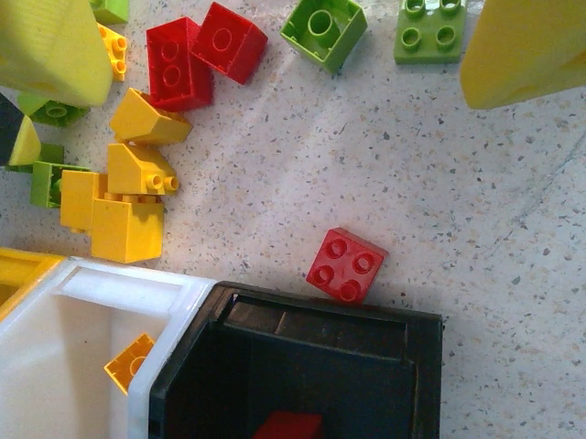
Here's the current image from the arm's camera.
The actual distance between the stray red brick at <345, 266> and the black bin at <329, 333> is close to 1.4 inches.
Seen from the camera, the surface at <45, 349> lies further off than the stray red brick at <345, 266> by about 1.2 inches.
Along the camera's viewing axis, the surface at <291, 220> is 8.4 inches out.
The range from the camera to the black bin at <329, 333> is 6.6 inches.
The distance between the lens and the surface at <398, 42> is 7.0 inches.
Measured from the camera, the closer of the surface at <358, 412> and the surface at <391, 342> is the surface at <391, 342>.
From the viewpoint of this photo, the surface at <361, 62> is 7.7 inches away.
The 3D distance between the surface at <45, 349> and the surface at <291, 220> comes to 6.7 inches.
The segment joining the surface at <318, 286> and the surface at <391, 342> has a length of 1.9 inches.
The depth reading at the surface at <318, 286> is 7.5 inches.
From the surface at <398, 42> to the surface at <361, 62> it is 0.9 inches.
